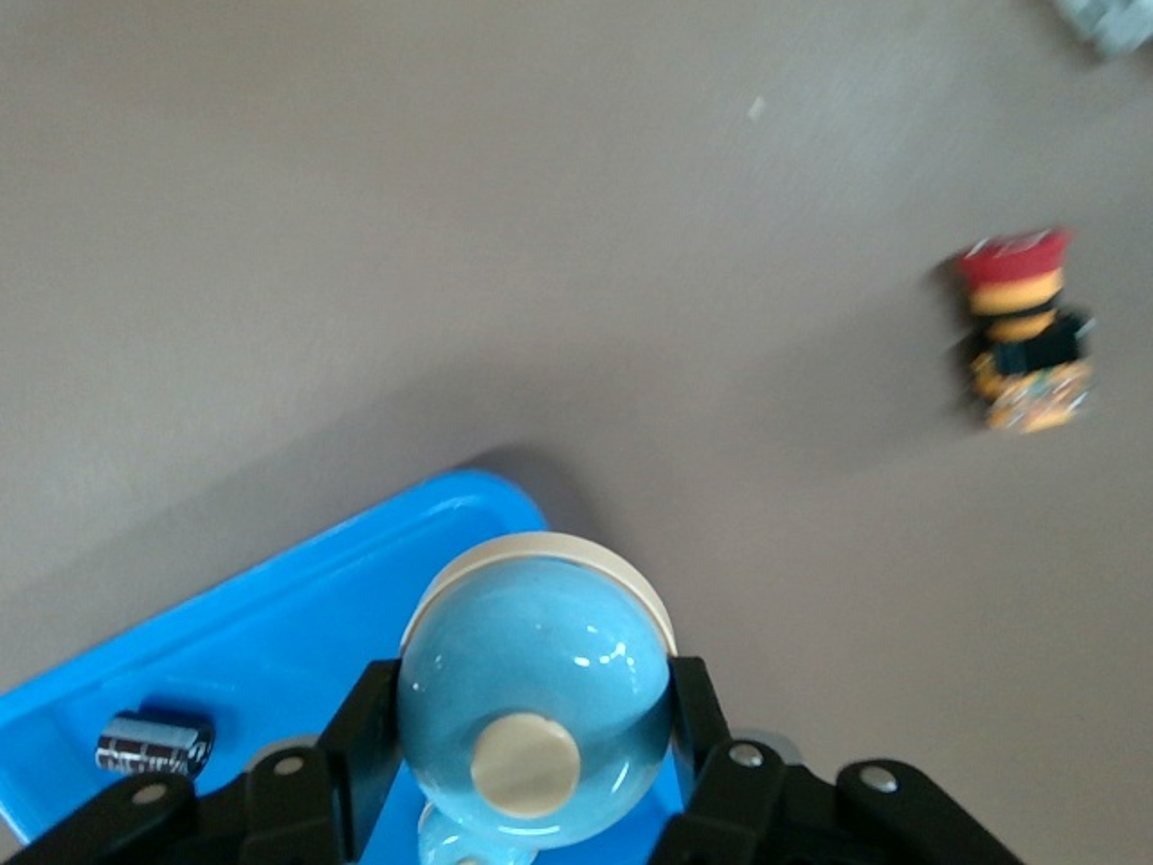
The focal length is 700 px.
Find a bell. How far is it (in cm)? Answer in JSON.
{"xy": [526, 709], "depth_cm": 12.5}
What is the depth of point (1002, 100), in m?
0.286
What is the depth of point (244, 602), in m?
0.316
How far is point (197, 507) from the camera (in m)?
0.346
